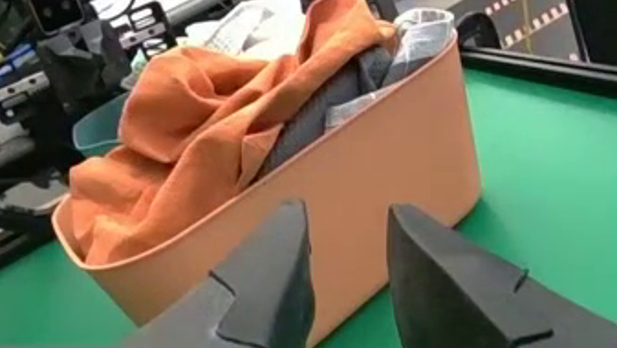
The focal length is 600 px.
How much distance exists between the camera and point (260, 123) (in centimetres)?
33.2

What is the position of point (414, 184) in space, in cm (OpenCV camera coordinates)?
(6.6, 0.6, 37.7)

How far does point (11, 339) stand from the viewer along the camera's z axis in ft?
1.786

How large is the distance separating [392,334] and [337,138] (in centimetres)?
11.6

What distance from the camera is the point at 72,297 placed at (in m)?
0.568

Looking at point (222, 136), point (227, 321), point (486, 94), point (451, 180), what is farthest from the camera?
point (486, 94)

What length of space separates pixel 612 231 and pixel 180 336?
1.101 ft

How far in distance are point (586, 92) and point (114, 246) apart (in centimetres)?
38.3

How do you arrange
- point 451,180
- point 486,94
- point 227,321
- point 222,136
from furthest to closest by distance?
point 486,94, point 451,180, point 222,136, point 227,321

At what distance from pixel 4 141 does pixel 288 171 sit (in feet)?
2.652

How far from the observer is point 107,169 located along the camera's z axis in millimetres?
365

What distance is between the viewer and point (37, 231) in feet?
2.380

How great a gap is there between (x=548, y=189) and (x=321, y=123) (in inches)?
6.39

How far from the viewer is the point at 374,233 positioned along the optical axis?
14.60 inches

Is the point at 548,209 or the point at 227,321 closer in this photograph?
the point at 227,321

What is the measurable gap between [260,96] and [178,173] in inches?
2.68

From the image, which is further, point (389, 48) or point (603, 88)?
point (603, 88)

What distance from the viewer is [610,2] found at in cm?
192.1

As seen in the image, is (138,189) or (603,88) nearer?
(138,189)

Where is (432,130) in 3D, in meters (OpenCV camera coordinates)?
(0.078, -0.028, 0.376)

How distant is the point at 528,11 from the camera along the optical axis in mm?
3025

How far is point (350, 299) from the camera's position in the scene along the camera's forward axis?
37.4cm

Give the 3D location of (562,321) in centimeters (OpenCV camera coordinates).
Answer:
(2.7, 1.6, 6.5)
